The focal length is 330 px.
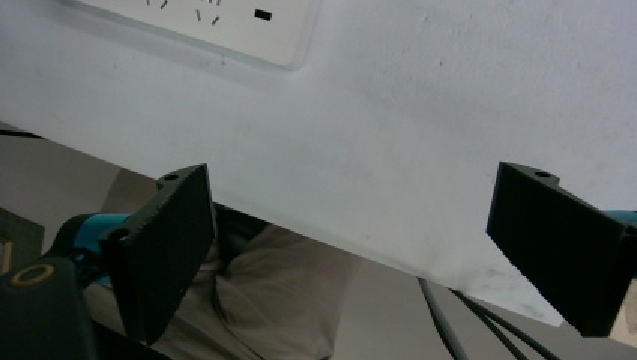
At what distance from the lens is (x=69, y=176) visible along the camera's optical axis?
1.073 meters

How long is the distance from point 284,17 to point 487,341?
1.148 meters

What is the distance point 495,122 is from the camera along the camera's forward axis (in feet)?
0.789

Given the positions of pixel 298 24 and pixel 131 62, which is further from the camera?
pixel 131 62

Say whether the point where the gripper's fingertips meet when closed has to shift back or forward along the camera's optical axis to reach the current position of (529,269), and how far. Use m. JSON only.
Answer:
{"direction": "back", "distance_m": 0.021}

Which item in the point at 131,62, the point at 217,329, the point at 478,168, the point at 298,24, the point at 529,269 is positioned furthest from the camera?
the point at 217,329

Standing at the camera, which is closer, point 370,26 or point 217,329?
point 370,26

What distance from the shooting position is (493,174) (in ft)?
0.814

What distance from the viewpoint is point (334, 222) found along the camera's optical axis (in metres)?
0.280

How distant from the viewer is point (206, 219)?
10.6 cm

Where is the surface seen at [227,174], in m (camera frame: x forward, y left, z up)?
(0.288, 0.079, 0.005)

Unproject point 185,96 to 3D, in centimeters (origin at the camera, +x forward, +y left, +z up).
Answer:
(27.9, 11.3, 7.2)

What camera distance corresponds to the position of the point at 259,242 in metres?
0.482

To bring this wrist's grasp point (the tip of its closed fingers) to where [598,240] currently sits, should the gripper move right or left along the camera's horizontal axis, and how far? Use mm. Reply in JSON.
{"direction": "right", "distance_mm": 52}

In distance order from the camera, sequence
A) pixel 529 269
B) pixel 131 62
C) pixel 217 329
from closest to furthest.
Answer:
pixel 529 269
pixel 131 62
pixel 217 329

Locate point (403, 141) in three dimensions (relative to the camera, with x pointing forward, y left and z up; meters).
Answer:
(0.255, -0.067, 0.031)

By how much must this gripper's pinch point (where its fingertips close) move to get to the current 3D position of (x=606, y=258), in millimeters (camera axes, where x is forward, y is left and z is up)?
(-43, -53, -8)

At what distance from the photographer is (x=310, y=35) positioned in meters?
0.245

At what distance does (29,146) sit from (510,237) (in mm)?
1417

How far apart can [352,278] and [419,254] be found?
22.5 cm

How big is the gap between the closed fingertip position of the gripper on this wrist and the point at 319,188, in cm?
16.4

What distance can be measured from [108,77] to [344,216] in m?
0.242

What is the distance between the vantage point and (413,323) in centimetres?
100.9

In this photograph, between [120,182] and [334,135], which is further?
[120,182]

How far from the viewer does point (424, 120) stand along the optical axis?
9.81 inches

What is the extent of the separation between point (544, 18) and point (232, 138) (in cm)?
24.8

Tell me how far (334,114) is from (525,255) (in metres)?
0.189
